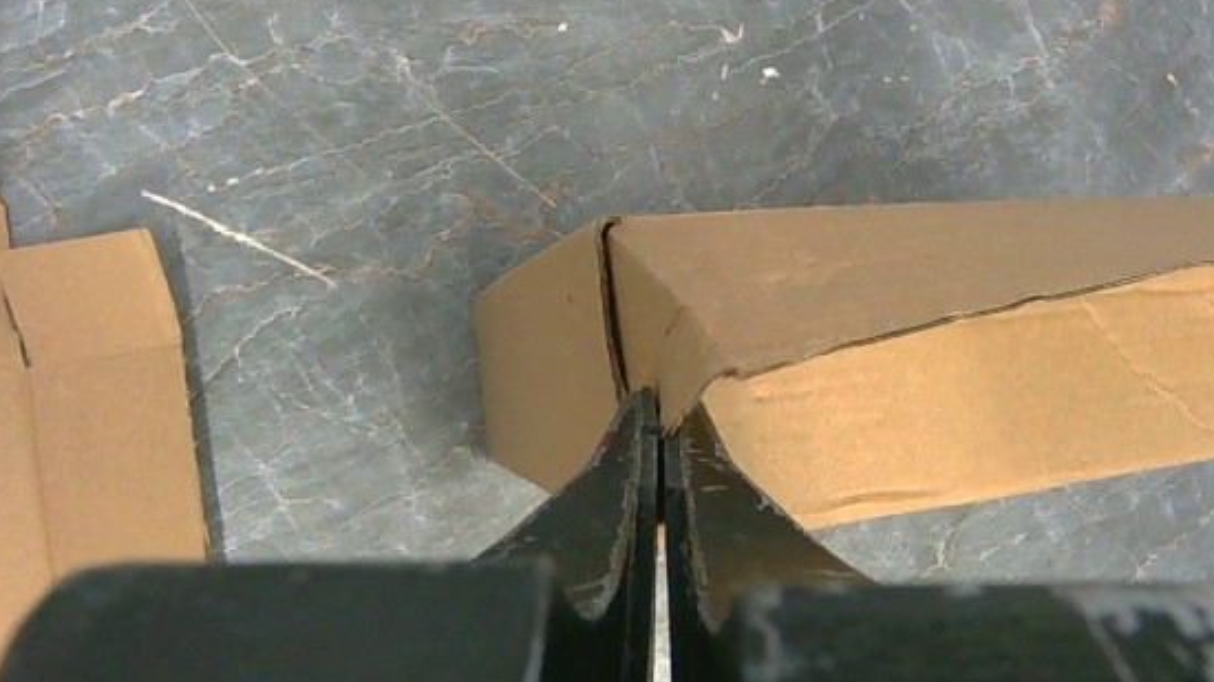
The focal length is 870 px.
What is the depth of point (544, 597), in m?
0.036
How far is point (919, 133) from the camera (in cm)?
42.2
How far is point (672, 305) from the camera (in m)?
0.136
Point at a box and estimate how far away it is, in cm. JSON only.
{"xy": [1095, 329], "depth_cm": 22.6}
